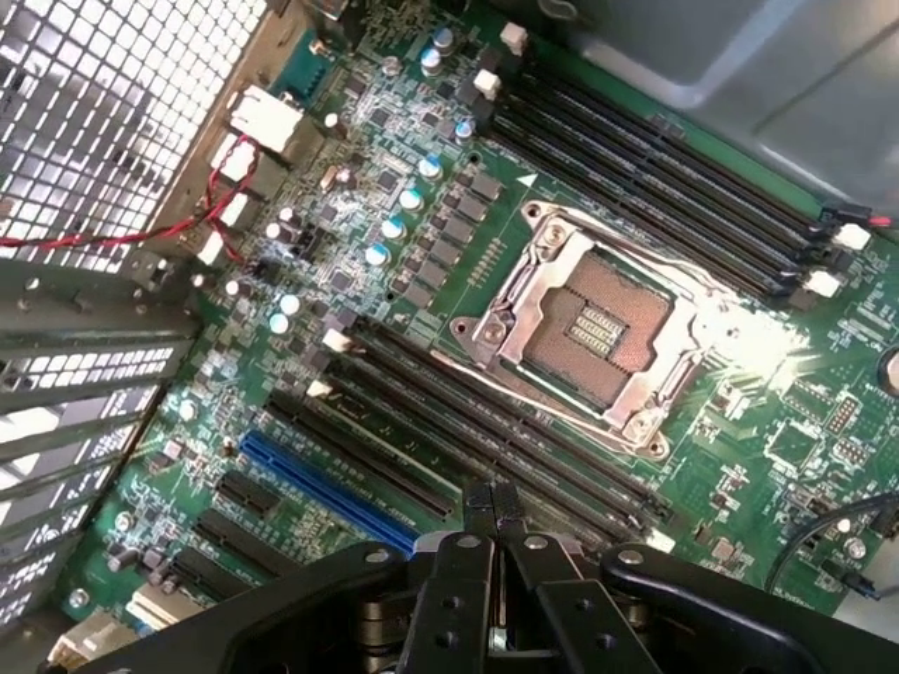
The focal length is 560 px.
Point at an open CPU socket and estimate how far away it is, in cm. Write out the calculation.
Position in the image: (590, 329)
Endpoints: (505, 281), (692, 377)
Apparent size = √((692 − 505)² + (377 − 281)²) = 210 px
Physical size ≈ 8.3 cm
Depth = focal length × physical size / apparent size = 560 × 8.3 / 210 = 22.1 cm
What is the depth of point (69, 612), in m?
0.246
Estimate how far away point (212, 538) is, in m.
0.231
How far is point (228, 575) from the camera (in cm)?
23.8
